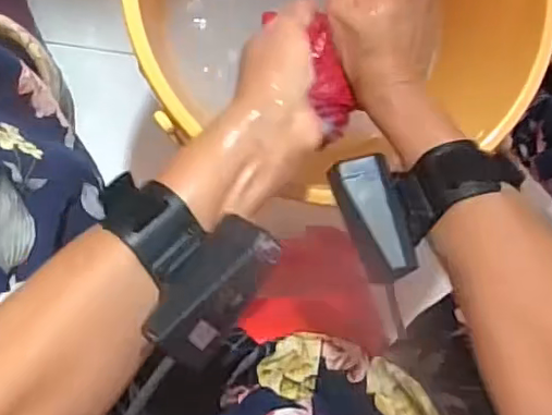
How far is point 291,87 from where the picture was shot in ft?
1.202

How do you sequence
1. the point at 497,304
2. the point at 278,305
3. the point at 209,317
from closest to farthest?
the point at 209,317
the point at 497,304
the point at 278,305

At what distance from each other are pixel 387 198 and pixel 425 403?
6.22 inches

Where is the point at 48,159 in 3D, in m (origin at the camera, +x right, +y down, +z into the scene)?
(-0.137, -0.029, 0.378)

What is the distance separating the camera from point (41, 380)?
0.291m

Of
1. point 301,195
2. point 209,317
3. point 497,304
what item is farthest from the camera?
point 301,195

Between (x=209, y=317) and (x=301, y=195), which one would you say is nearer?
(x=209, y=317)

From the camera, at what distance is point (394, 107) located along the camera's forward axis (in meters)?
0.389

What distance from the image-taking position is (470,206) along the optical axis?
0.355 metres

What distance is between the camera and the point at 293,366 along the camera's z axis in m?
0.468

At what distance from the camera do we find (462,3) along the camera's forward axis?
540 mm

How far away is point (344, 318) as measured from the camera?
1.938 feet

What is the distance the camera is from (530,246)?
0.329 meters

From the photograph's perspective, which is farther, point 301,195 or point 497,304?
point 301,195

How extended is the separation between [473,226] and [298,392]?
0.189 meters

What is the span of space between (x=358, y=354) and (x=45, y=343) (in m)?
0.245

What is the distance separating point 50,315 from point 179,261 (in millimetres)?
62

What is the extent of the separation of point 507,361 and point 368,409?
0.517 ft

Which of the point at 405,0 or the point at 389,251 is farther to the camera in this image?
the point at 405,0

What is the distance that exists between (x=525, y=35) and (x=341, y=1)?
0.168 meters

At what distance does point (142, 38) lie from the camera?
418 millimetres

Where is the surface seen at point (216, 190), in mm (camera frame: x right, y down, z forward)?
(-32, -10, 340)

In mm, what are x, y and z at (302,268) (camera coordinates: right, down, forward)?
(24, 54, 612)
